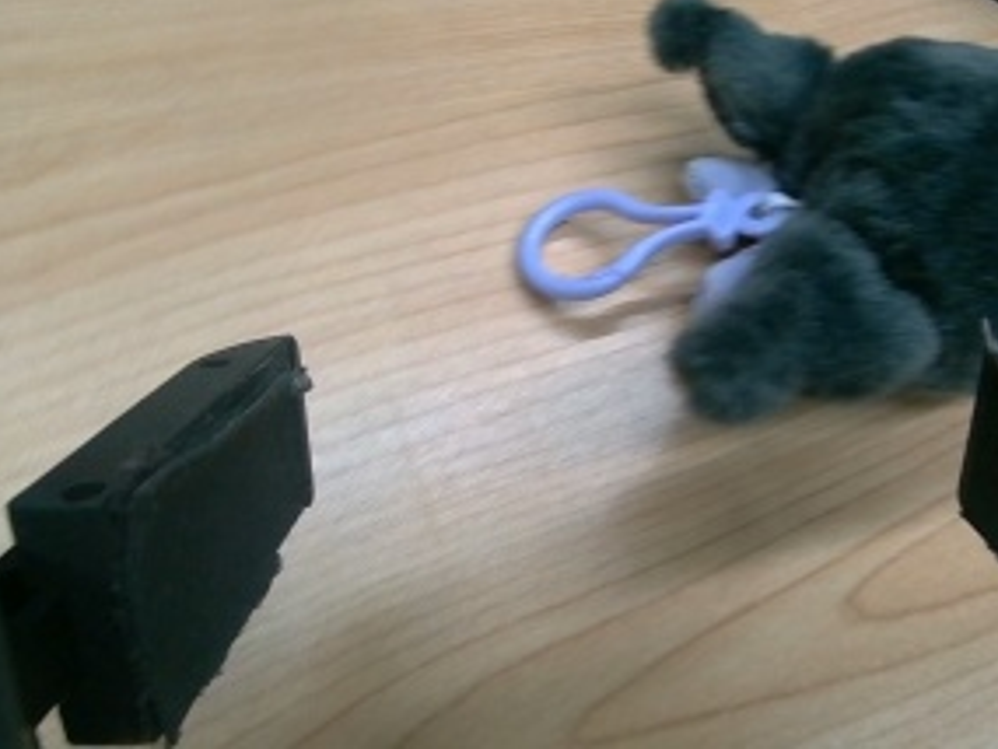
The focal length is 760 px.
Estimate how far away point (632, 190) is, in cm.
17.0
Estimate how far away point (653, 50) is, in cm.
15.8
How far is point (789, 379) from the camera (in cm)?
10.9
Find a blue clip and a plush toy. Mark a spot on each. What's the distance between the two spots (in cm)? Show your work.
Blue clip: pixel (730, 215), depth ≈ 14.3 cm
Plush toy: pixel (964, 225), depth ≈ 11.6 cm
Difference across the image ≈ 3.1 cm
Depth difference = 14.3 - 11.6 = 2.7 cm
Distance = √(difference across the image² + depth difference²) = √(3.1² + 2.7²) = 4.1 cm
